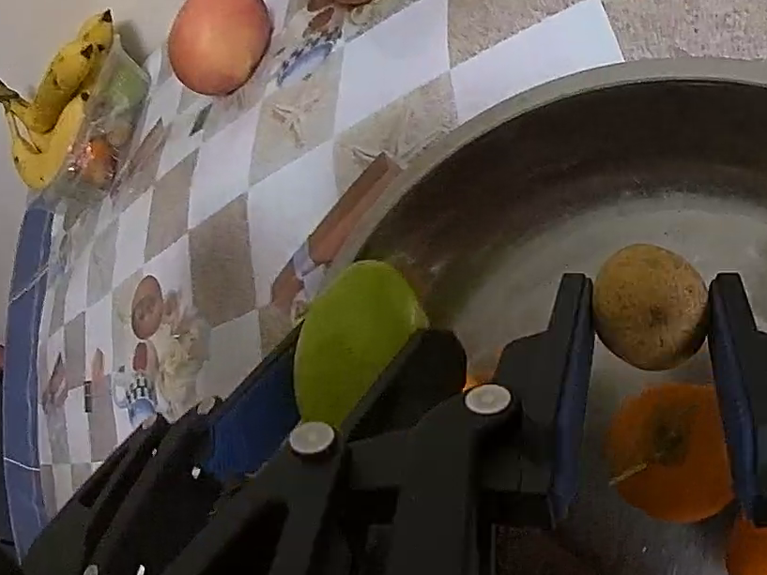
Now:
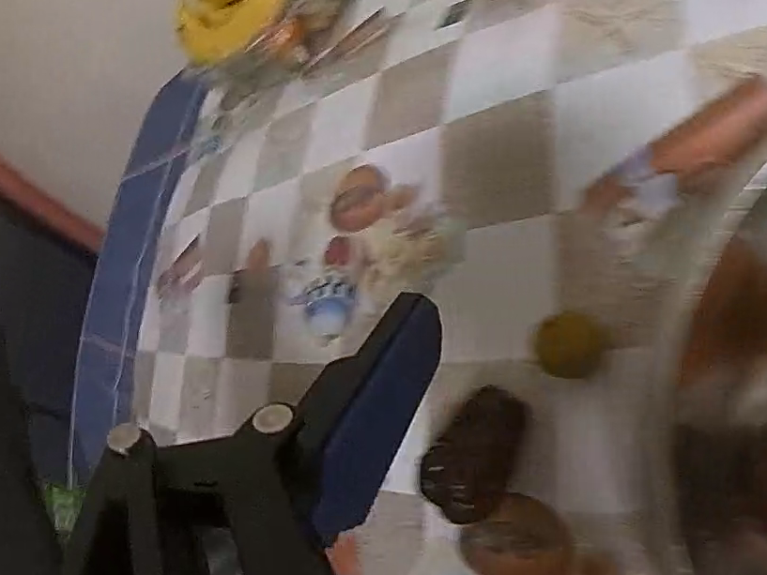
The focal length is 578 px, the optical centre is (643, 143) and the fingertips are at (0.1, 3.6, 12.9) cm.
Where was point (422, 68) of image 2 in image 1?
[178, 177]
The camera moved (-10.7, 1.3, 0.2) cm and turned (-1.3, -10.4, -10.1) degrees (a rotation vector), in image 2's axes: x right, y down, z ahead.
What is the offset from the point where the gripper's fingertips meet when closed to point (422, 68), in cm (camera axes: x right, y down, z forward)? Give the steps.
In image 1: (178, 177)
Lens distortion: too large to triangulate
Estimated depth ≈ 32.1 cm
Right of the camera ≈ -13.0 cm
Down from the camera ≈ -4.5 cm
From the fingertips = (right, down, depth) - fingertips = (-13.0, -4.5, 32.1) - (0.1, 3.6, 12.9) = (-13.1, -8.1, 19.2) cm
Is that point where the fingertips would close? no
